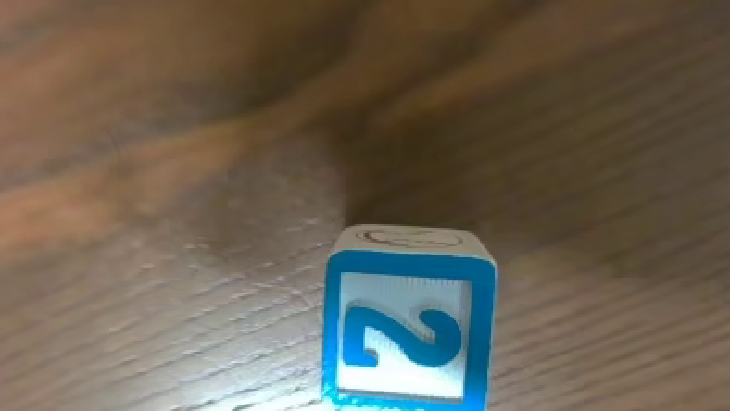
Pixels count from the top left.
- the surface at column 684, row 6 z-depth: 124 millimetres
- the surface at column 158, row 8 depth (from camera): 130 millimetres
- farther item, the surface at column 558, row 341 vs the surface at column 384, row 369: the surface at column 558, row 341
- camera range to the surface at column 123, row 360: 139 millimetres
